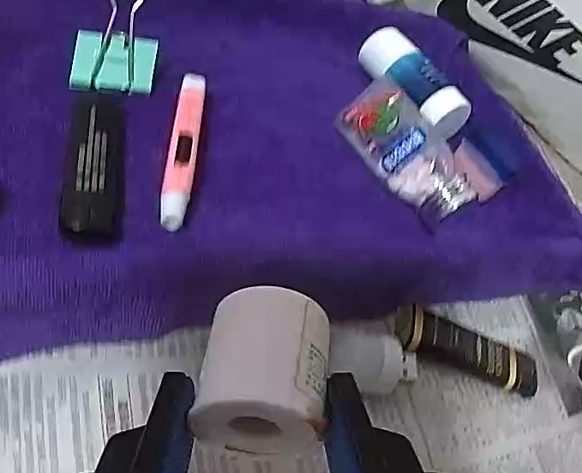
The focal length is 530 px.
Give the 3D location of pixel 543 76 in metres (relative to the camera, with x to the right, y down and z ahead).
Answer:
(0.202, -0.128, 0.373)

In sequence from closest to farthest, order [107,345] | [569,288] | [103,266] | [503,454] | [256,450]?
[256,450]
[103,266]
[107,345]
[503,454]
[569,288]

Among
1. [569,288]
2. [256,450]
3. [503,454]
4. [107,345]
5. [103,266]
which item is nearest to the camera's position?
[256,450]

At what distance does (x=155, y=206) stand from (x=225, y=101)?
8.3 cm

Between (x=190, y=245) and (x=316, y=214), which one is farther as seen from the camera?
(x=316, y=214)

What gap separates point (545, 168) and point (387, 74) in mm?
114

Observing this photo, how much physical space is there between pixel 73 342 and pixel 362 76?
25.2 centimetres

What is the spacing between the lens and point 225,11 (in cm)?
30.0

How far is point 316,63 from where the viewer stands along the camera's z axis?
322 millimetres

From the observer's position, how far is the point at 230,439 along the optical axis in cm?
10.7

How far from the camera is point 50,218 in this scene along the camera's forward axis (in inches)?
7.37

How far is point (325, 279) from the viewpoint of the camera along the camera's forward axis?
187 millimetres

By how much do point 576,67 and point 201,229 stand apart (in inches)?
12.85

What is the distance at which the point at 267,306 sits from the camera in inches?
4.50

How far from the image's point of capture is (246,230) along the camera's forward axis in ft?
0.723

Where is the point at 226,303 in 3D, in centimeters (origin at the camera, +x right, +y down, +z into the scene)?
(-1.5, 1.5, 11.8)

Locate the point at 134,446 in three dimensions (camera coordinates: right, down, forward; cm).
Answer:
(-2.8, 3.8, 8.6)

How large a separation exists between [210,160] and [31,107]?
0.088 metres

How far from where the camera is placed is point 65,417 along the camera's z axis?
0.151m

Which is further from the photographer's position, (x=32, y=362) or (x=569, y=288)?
(x=569, y=288)

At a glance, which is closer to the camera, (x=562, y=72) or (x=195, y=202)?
(x=195, y=202)

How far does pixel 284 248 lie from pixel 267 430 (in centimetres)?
8.3

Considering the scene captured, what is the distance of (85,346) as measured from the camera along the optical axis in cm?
16.8
